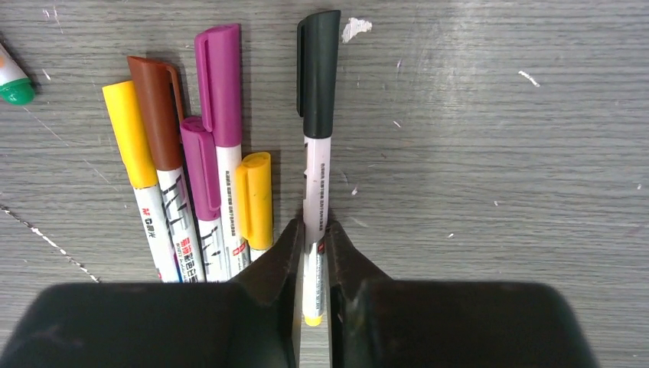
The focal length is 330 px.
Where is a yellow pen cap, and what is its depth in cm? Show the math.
Position in the image: (120, 97)
Opposite edges: (117, 83), (143, 187)
Size in pixels = sqrt((143 - 117)^2 + (187 - 83)^2) = 107 px
Physical size ≈ 4.0 cm
Distance = focal length * physical size / size in pixels = 330 * 4.0 / 107 = 12.3 cm
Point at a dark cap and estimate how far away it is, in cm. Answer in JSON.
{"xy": [318, 27], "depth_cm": 10.3}
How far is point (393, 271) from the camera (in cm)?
16.1
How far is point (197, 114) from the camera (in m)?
0.129
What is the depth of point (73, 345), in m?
0.031
